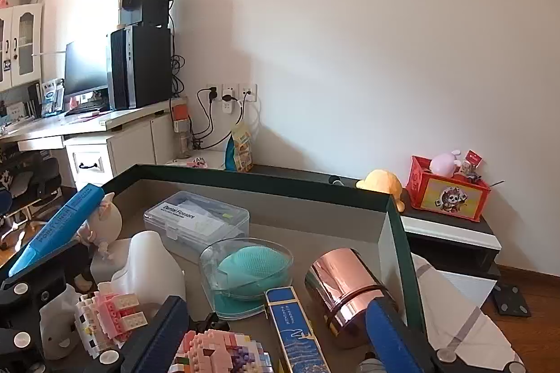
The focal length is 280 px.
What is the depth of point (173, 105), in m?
1.150
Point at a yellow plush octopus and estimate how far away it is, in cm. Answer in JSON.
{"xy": [382, 181], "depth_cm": 93.5}
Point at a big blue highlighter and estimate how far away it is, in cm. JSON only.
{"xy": [66, 222], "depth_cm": 15.9}
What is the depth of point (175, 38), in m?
1.077
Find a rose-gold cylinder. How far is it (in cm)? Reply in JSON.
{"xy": [339, 281], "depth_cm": 16.6}
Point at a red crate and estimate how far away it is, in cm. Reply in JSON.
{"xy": [455, 197], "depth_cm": 93.6}
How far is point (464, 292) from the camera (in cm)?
92.5
